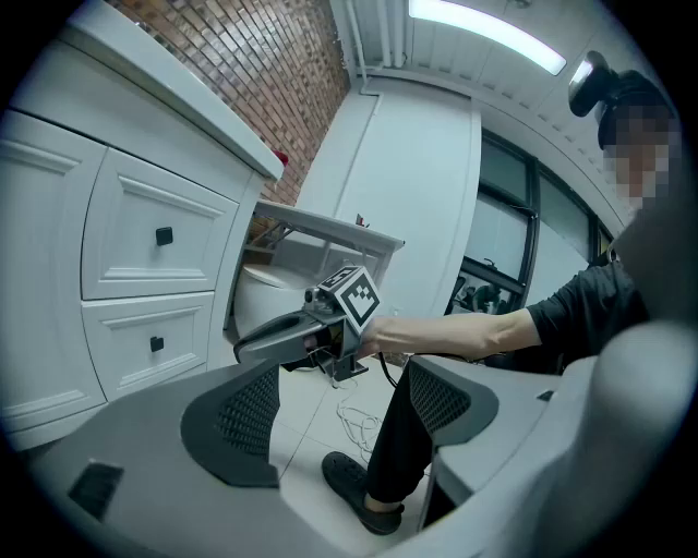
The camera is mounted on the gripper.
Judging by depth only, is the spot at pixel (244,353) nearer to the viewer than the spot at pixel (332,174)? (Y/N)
Y.
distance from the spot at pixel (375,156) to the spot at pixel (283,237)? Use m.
About 1.04 metres.
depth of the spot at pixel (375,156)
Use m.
About 1.22 metres.
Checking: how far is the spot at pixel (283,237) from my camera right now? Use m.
About 1.08 metres.
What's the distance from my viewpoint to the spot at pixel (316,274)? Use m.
About 1.28 metres.
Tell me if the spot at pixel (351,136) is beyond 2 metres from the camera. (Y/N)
N.
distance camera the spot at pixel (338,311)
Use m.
About 0.21 metres.
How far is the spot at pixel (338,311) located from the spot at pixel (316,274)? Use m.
About 1.10 metres.
